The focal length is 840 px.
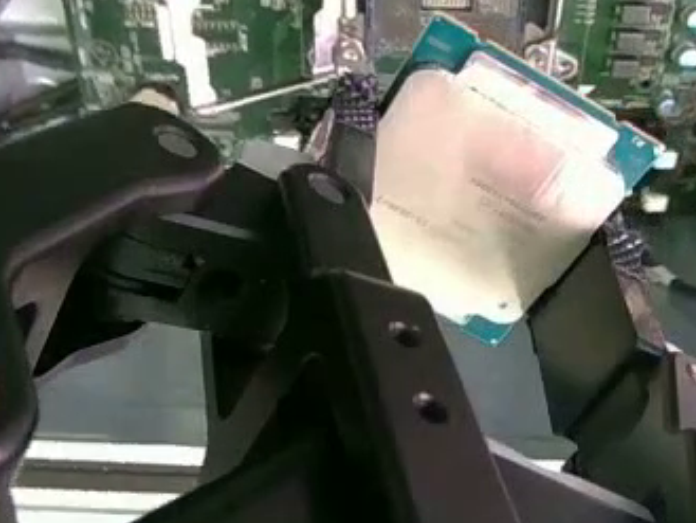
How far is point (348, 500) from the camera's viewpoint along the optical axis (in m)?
0.074

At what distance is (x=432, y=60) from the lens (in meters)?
0.137

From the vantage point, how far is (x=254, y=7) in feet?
1.032

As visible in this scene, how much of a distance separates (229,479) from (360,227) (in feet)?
0.142

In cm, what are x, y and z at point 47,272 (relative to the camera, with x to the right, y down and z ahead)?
(-3.0, 0.1, 8.5)

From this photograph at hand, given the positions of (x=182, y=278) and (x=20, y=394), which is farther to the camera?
(x=182, y=278)

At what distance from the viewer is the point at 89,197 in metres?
0.090

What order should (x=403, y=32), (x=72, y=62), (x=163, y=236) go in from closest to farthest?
(x=163, y=236)
(x=403, y=32)
(x=72, y=62)

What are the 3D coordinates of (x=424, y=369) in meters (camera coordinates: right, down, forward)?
(0.008, 0.011, 0.082)

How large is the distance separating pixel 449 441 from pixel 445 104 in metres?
0.073

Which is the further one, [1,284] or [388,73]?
[388,73]

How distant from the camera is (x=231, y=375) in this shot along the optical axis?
10.9 cm

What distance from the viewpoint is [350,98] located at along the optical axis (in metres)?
0.138

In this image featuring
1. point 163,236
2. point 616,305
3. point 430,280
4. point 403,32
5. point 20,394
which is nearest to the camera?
point 20,394

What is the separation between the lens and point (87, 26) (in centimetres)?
32.5

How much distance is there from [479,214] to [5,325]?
9.1 cm

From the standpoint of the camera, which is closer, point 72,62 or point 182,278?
point 182,278

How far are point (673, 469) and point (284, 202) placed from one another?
5.8 cm

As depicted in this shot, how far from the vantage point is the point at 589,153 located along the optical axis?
0.450 ft

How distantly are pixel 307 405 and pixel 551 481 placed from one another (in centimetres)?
2.7

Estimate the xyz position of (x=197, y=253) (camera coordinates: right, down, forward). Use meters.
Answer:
(-0.018, -0.001, 0.103)

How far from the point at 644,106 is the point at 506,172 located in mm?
209

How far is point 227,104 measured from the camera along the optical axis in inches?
13.21
